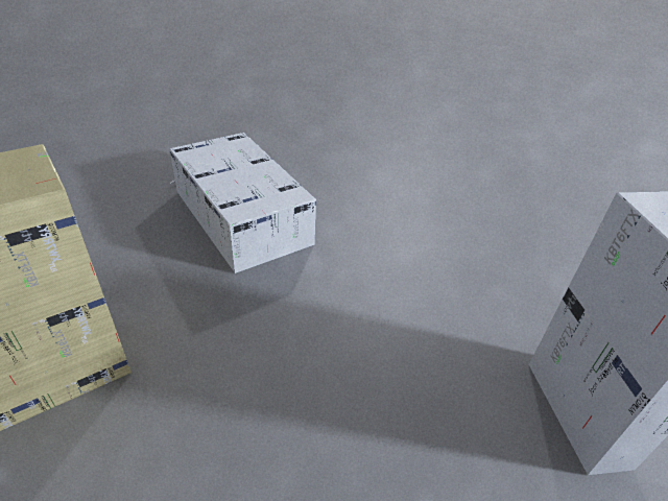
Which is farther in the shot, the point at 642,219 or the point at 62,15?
the point at 62,15

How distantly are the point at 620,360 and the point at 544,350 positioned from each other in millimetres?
83

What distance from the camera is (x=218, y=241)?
0.474m

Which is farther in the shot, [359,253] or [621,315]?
[359,253]

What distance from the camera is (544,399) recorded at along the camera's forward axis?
0.368 m

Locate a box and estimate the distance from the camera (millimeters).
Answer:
(243, 200), 454 millimeters

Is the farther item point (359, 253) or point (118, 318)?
point (359, 253)

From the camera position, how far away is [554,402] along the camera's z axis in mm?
357

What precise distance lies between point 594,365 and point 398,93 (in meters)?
0.657

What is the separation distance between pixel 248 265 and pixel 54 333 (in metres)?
0.190

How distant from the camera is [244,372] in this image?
372 mm

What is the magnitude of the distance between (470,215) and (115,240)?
39.9cm

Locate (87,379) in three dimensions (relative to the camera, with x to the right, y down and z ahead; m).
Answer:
(-0.181, 0.094, 0.343)

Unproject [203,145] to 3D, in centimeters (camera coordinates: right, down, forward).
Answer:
(-15.0, -12.0, 53.7)

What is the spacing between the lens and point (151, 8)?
122.9cm

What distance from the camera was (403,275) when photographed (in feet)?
1.548

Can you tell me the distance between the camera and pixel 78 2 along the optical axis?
48.78 inches

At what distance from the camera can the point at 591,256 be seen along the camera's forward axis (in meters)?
0.310
